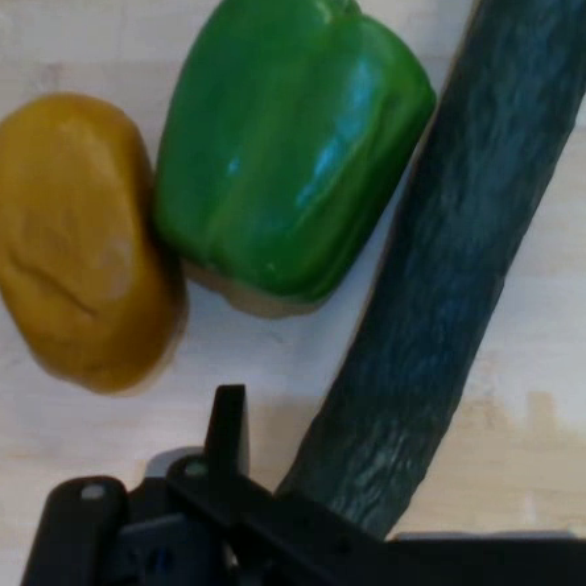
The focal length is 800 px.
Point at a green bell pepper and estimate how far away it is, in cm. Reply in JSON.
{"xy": [292, 136], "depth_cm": 20.1}
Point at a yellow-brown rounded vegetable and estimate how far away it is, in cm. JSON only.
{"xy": [81, 243], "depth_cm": 20.9}
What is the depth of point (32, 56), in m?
0.28
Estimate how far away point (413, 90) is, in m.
0.21
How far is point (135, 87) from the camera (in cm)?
27.7
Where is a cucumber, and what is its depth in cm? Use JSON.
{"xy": [485, 218], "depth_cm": 22.1}
